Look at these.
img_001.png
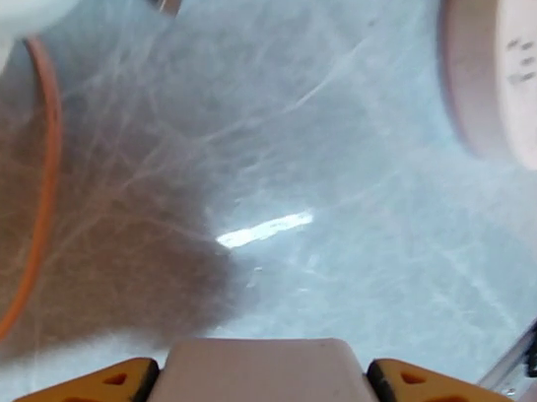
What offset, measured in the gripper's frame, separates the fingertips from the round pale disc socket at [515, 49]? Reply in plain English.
For the tool tip to get to the round pale disc socket at [515, 49], move it 94 mm right, 66 mm up and 72 mm forward.
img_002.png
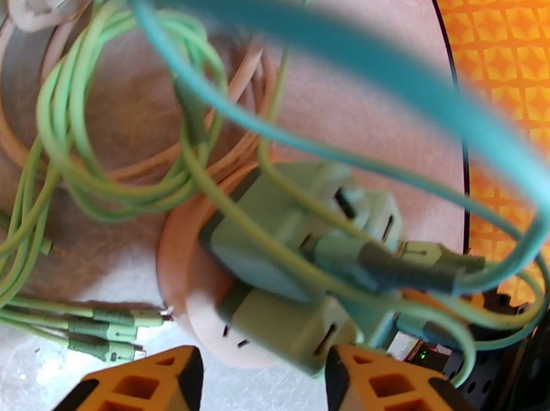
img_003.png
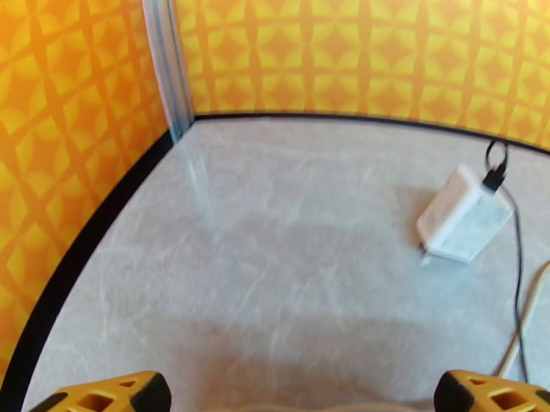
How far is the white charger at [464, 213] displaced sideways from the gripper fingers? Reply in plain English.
The side offset from the fingertips to the white charger at [464, 213] works out to 102 mm right.
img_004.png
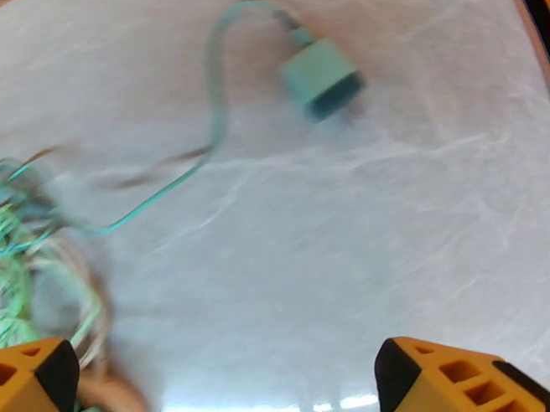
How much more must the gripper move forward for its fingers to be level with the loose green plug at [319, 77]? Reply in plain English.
Along where the gripper points, the separation between its tips and the loose green plug at [319, 77] is 168 mm.
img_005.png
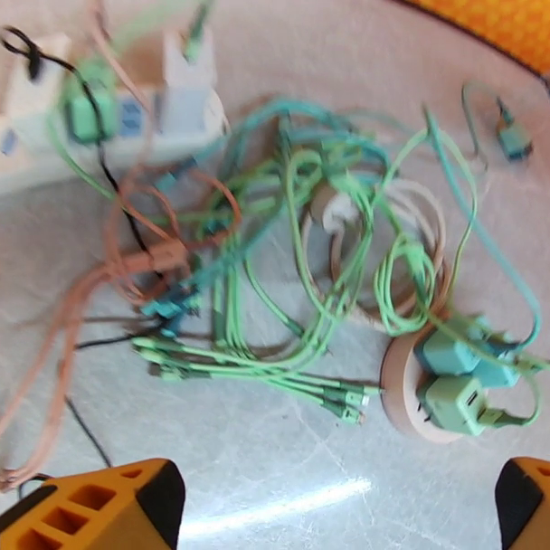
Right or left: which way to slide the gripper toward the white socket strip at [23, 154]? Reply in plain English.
With respect to the fingers, the white socket strip at [23, 154] is located on the left.
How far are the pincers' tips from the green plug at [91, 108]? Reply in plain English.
The distance from the fingertips to the green plug at [91, 108] is 194 mm.
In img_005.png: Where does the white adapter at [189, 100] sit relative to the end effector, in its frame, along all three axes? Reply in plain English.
In the tool frame, the white adapter at [189, 100] is offset from the fingertips by 76 mm left, 95 mm up and 140 mm forward.
